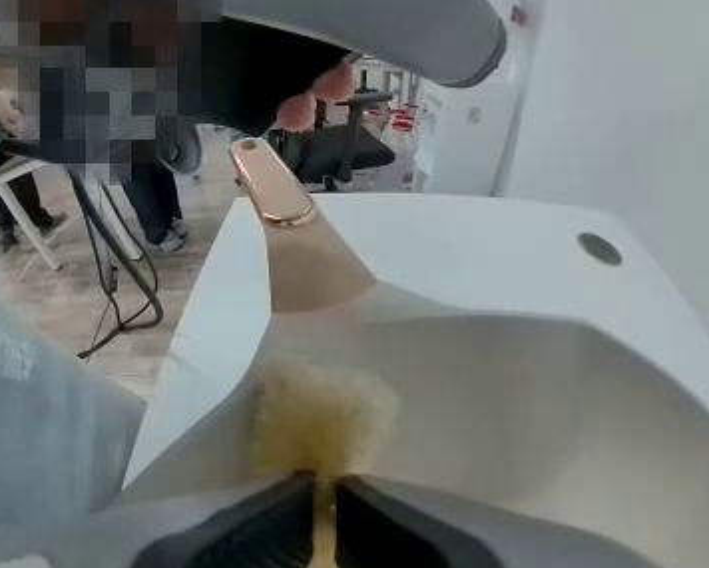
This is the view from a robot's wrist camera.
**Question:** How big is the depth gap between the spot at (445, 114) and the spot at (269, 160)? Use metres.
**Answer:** Around 0.875 metres, I think.

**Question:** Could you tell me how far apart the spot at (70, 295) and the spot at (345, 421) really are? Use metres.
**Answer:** approx 2.050 metres

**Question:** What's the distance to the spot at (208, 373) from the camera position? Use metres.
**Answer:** The camera is 0.217 metres from the spot at (208, 373).

